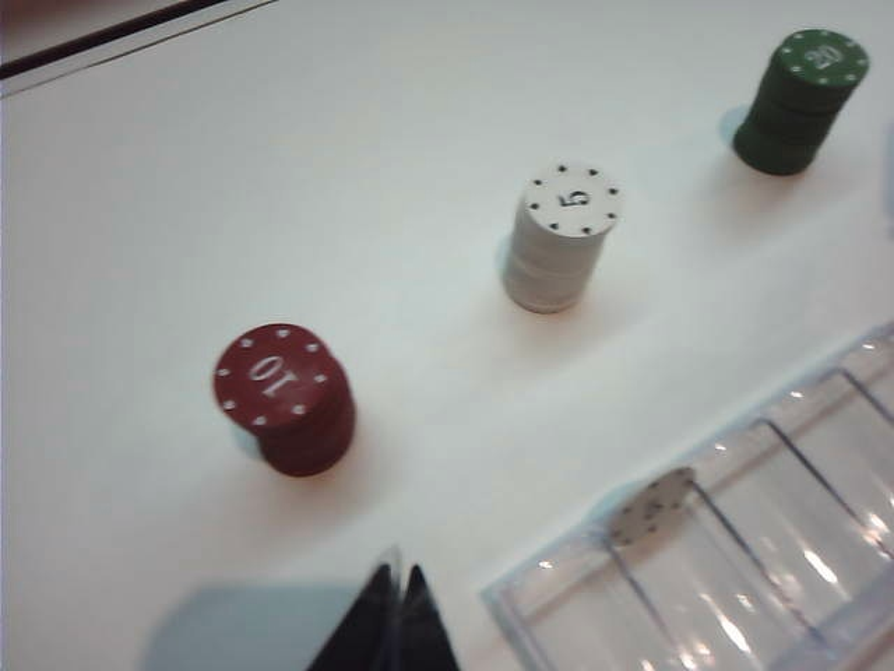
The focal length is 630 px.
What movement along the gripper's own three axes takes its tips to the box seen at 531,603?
right by 34 millimeters, down by 111 millimeters and forward by 86 millimeters
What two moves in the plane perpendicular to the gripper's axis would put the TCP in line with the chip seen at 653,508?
right by 76 millimeters and down by 80 millimeters
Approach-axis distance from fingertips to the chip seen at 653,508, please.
101 millimeters
